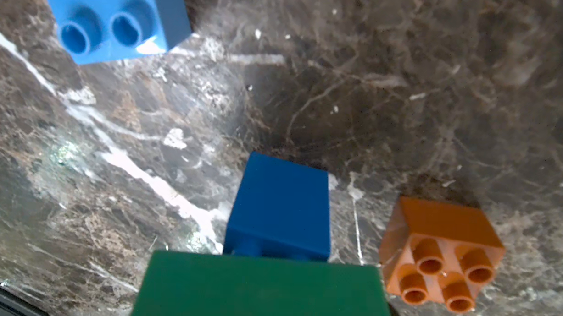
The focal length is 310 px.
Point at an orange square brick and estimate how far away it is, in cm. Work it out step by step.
Pixel: (443, 249)
Edge pixels: (432, 301), (450, 204)
Apparent span = sqrt((450 - 432)**2 + (301 - 204)**2) = 99 px
True span ~ 3.6 cm
Distance = focal length * true span / apparent span = 310 * 3.6 / 99 = 11.3 cm
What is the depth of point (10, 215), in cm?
16.9
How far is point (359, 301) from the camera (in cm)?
7.9
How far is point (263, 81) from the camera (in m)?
0.11
